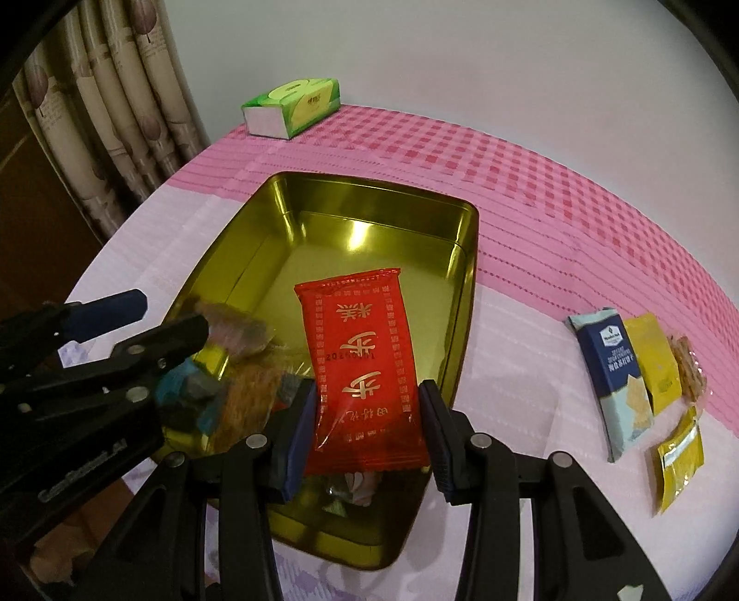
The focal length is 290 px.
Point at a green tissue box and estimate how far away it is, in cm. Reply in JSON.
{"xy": [296, 105], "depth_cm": 31.1}
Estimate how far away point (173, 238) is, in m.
0.257
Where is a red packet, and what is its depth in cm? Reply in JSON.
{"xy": [368, 418], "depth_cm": 11.3}
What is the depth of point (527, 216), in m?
0.255
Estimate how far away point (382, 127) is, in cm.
35.3
